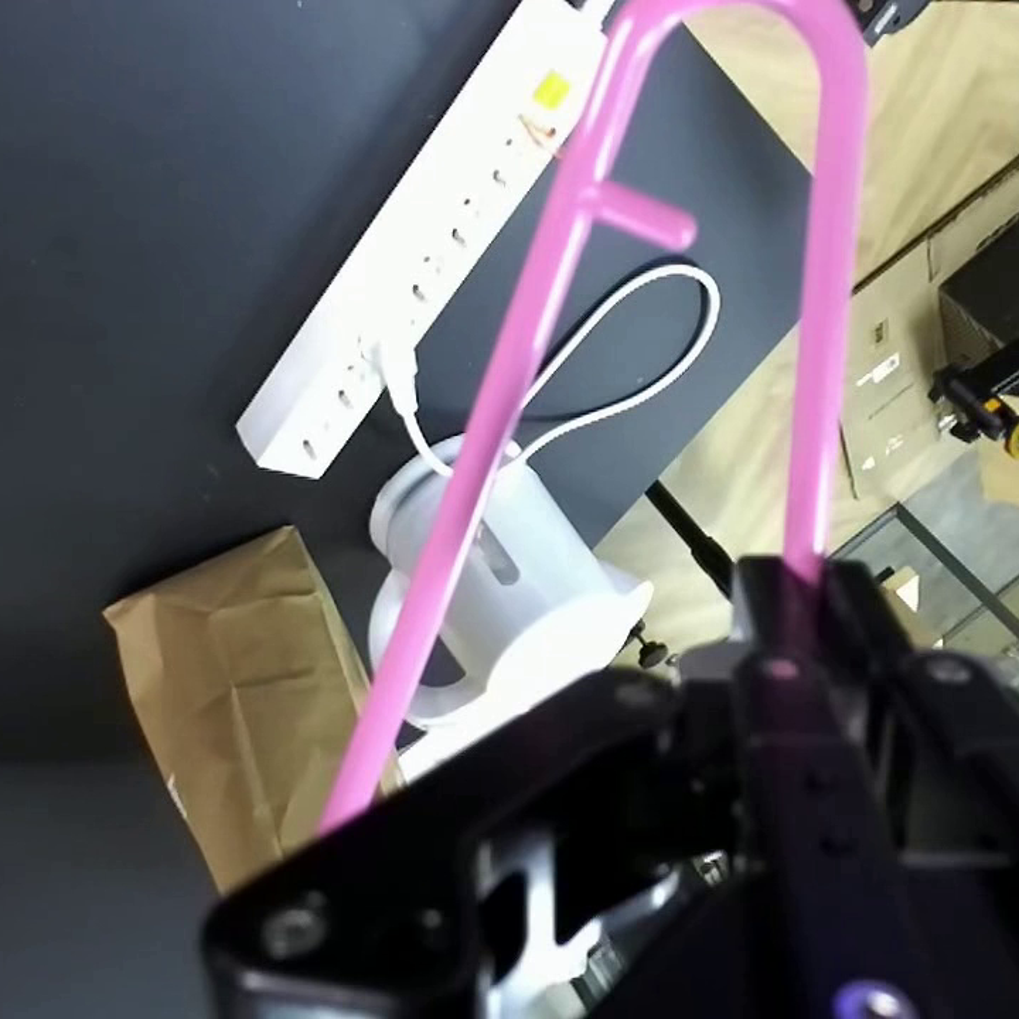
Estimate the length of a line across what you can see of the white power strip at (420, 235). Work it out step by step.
Real size ≈ 6.2 cm
Edge pixels: (381, 209), (470, 270)
Apparent size = √((470 − 381)² + (270 − 209)²) = 108 px
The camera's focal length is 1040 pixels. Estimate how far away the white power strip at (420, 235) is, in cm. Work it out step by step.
Distance = focal length × real size / apparent size = 1040 × 6.2 / 108 = 59.7 cm
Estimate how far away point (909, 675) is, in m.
0.130
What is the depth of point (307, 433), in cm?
66.2
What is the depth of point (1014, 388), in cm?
78.5
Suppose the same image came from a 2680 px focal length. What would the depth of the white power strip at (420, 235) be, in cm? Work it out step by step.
Distance = focal length × real size / apparent size = 2680 × 6.2 / 108 = 153.9 cm
